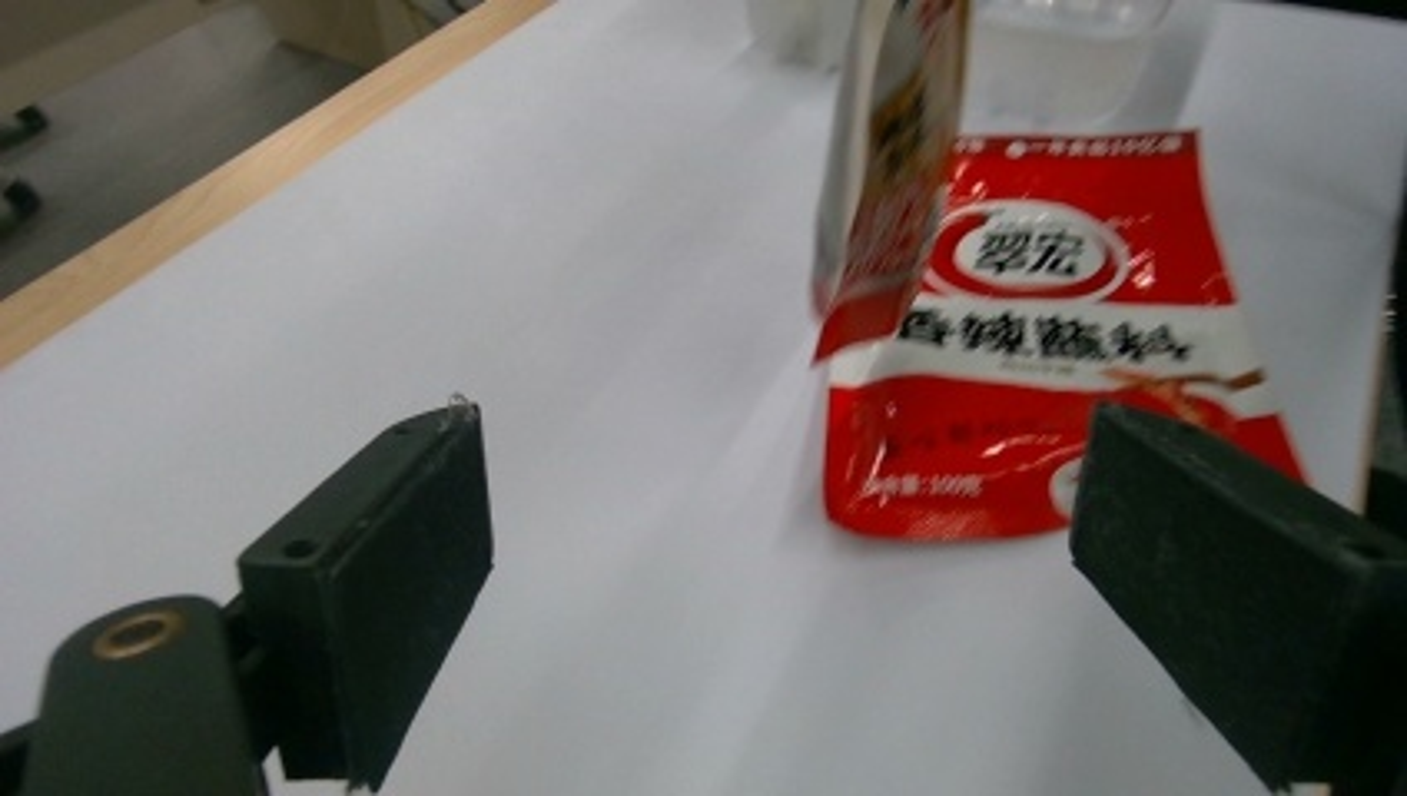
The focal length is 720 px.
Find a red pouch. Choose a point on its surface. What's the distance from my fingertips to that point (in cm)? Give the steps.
Where the fingertips would meet: at (765, 445), depth ~ 11.4 cm
Red pouch: at (1073, 313), depth ~ 28.9 cm
Forward = object depth - fingertip depth = 28.9 - 11.4 = 17.5 cm
Right of the fingertips ~ 13.9 cm
Down from the fingertips ~ -4.2 cm
Total distance = sqrt(forward**2 + right**2 + down**2) = sqrt(17.5**2 + 13.9**2 + (-4.2)**2) = 22.7 cm
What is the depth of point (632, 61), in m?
0.444
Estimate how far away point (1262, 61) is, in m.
0.392
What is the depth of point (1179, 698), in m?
0.205
